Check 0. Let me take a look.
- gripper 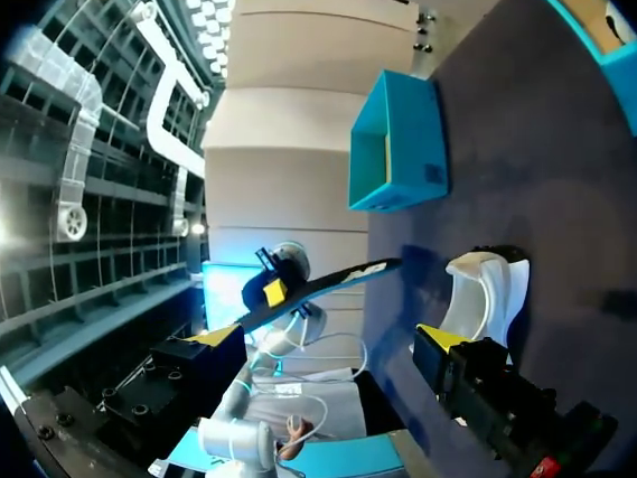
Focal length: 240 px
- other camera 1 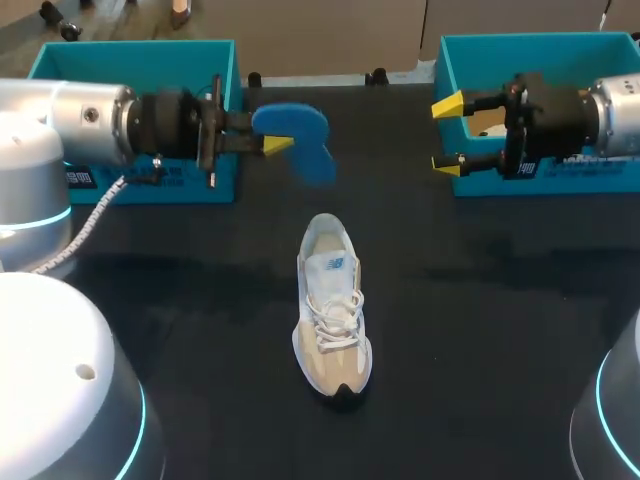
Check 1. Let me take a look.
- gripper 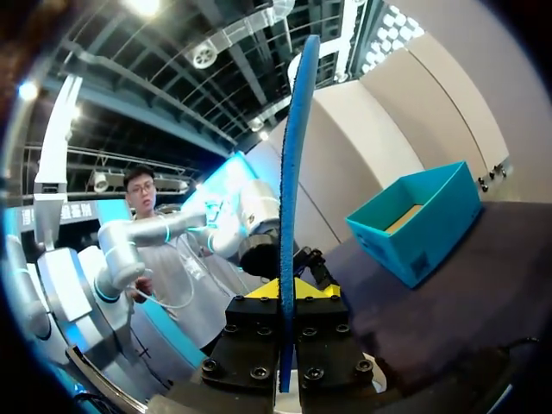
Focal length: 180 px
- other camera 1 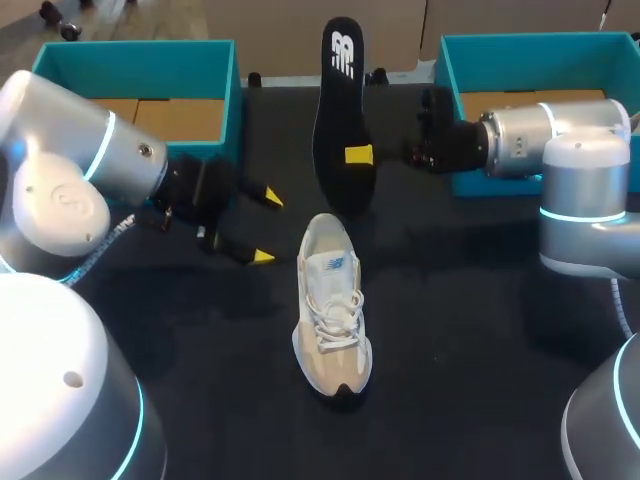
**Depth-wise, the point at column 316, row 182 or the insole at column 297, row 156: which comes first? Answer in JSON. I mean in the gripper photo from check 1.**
{"value": "insole at column 297, row 156"}

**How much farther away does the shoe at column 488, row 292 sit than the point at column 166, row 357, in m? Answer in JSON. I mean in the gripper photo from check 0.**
{"value_m": 0.16}

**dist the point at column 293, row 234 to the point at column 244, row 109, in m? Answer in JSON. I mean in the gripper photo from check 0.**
{"value_m": 1.20}

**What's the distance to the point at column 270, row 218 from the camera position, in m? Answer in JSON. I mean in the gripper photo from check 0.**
{"value_m": 1.98}

